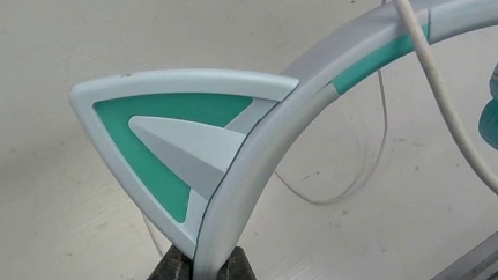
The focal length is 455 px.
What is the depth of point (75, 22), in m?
0.43
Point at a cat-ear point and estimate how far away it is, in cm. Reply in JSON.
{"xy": [169, 131], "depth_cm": 10.9}
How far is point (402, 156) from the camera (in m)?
0.48
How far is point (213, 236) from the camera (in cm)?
11.7
